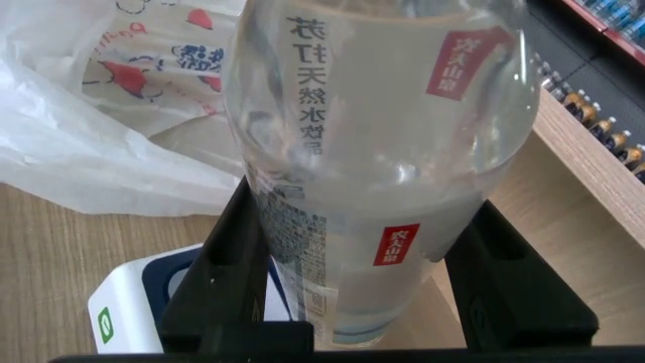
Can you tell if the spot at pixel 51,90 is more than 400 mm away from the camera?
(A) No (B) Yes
(A)
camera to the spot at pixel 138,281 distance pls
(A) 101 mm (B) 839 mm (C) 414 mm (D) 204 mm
(D)
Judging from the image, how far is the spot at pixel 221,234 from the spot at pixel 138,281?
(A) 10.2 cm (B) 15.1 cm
(B)
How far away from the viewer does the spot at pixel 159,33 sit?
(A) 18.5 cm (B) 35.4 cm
(B)
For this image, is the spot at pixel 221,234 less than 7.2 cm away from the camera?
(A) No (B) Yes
(A)
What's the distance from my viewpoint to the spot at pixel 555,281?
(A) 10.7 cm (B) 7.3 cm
(B)
